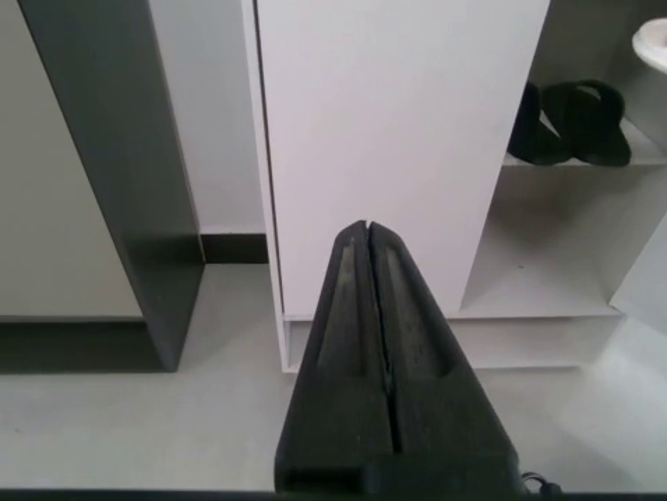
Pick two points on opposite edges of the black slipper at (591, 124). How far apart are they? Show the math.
Actual size: about 8.4 cm
Edge pixels: (556, 130), (619, 121)
Size in pixels = sqrt((619 - 556)^2 + (130 - 121)^2) = 64 px
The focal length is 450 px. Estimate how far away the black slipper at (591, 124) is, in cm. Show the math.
Depth = focal length * actual size / size in pixels = 450 * 8.4 / 64 = 59.1 cm
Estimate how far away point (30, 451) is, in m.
0.648
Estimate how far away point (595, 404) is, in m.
0.718
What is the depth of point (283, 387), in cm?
72.9
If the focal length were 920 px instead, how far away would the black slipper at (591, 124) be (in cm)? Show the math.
Depth = focal length * actual size / size in pixels = 920 * 8.4 / 64 = 120.8 cm
